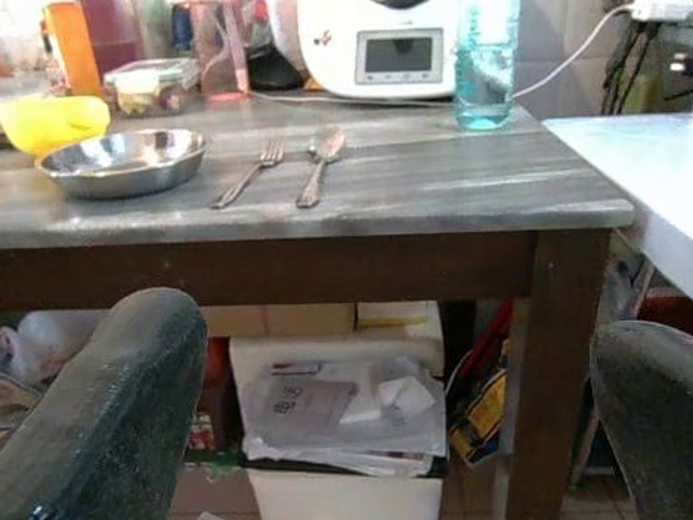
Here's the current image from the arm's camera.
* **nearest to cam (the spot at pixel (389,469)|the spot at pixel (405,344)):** spot at pixel (389,469)
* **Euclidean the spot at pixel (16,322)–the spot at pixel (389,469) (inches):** 31
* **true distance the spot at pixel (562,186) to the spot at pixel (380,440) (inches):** 21
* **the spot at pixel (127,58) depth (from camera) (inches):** 40
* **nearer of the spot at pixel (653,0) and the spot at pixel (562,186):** spot at pixel (562,186)
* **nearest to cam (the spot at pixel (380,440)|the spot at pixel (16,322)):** spot at pixel (380,440)
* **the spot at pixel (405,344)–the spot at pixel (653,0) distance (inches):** 26
